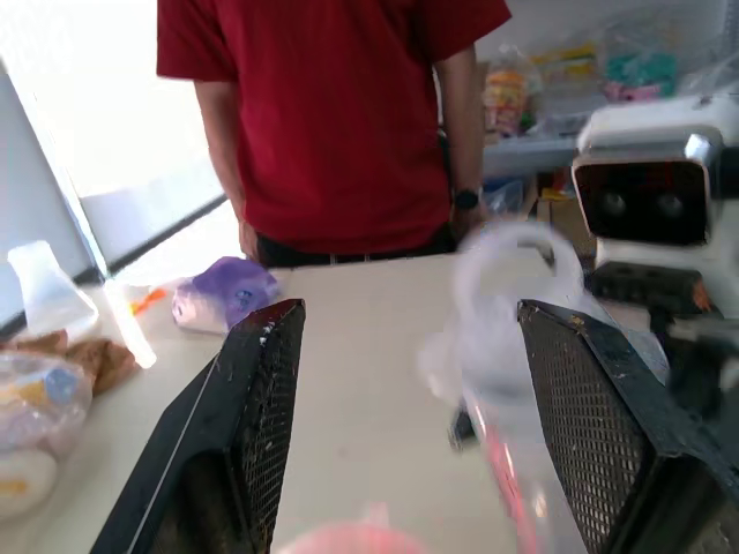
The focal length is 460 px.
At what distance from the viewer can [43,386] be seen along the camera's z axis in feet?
1.34

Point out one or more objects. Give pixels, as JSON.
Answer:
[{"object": "plunger ring", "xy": [507, 284]}, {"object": "red shirt", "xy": [335, 114]}]

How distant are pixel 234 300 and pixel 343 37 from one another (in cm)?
44.9

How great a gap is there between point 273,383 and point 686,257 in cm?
16.4

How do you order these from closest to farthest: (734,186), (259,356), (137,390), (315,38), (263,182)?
(259,356) < (734,186) < (137,390) < (315,38) < (263,182)

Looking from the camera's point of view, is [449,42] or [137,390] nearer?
[137,390]

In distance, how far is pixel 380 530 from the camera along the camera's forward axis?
8.61 inches

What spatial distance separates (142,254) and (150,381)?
0.78 metres

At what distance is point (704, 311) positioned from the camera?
15.6 cm

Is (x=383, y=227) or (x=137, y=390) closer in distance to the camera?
(x=137, y=390)

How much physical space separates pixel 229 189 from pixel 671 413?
3.023 ft

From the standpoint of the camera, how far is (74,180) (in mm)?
1003

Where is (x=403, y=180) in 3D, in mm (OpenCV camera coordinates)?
(64, -180, 842)

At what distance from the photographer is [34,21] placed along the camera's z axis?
916 millimetres

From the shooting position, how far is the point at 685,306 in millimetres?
153

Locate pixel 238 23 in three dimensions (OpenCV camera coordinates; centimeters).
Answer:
(-21.1, -41.4, 73.3)

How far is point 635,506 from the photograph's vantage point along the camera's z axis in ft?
0.20

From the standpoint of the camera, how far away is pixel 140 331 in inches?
24.57
